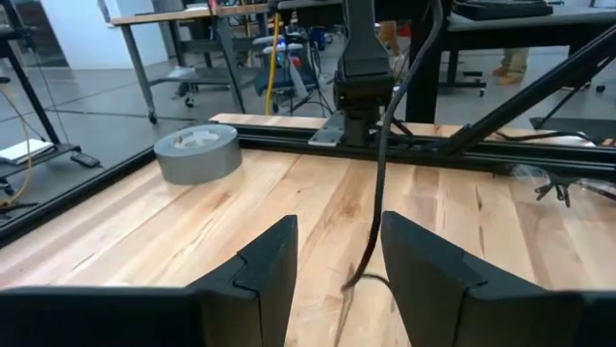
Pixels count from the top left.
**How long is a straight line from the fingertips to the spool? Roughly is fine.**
Roughly 16 inches

